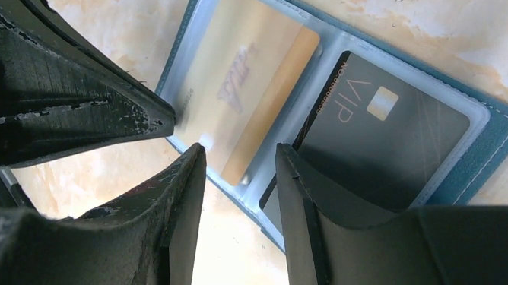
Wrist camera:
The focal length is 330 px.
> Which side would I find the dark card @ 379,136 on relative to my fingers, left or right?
right
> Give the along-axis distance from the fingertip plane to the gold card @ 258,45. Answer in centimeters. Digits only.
3.9
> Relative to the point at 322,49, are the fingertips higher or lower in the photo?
lower
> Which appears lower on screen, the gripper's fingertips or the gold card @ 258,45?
the gripper's fingertips
